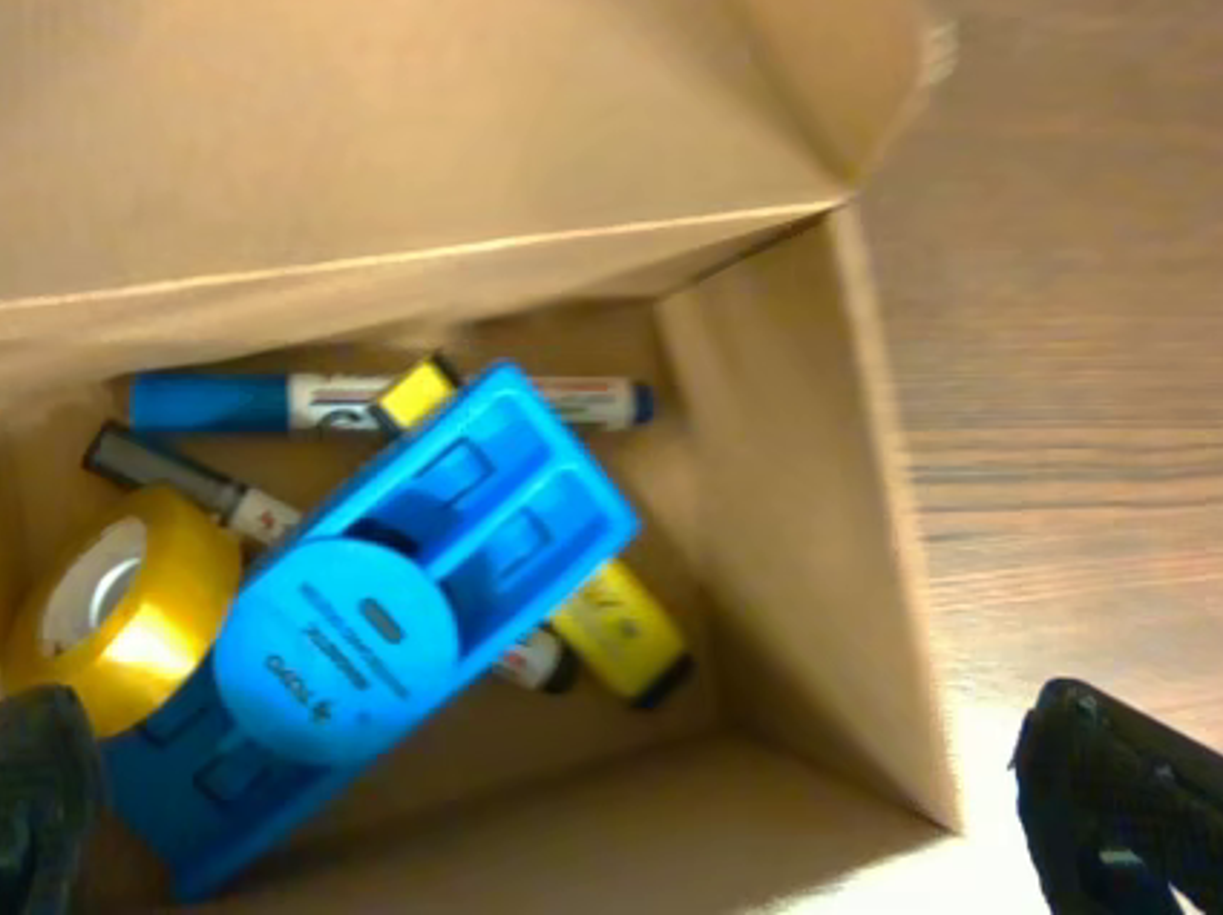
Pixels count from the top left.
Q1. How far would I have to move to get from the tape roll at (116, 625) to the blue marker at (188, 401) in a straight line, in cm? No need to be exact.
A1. Approx. 6 cm

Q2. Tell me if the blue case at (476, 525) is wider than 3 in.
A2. No

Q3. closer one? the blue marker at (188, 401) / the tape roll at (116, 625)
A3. The tape roll

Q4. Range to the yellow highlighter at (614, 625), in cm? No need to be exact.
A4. Approx. 25 cm

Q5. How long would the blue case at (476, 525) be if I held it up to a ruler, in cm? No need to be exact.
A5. Approx. 14 cm

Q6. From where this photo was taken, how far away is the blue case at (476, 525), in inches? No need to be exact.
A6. Approx. 8 in

